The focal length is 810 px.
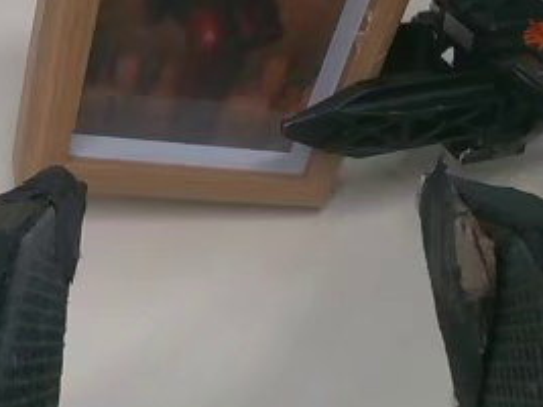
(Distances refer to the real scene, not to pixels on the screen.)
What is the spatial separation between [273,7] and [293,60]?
0.022m

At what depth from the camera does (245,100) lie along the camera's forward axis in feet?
0.900

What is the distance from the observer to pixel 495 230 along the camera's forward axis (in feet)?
0.276

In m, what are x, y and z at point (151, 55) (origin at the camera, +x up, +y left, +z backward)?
(0.047, 0.039, -0.253)

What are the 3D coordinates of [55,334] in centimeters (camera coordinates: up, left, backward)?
(-1.4, 2.3, -8.7)

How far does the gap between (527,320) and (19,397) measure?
47 mm

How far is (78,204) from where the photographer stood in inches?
3.94

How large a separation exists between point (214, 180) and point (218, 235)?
23 millimetres

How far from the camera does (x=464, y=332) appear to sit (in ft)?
0.295

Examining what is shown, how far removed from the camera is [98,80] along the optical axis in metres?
0.252

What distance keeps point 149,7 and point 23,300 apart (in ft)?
0.598

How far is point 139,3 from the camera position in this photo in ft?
0.785

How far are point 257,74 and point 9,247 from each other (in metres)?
0.201

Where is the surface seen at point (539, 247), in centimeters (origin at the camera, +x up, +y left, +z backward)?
(-0.4, -2.5, -7.9)

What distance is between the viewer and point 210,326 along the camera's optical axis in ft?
0.904

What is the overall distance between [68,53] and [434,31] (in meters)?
0.133

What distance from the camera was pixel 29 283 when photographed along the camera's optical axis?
76 millimetres

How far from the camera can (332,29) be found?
0.265 metres
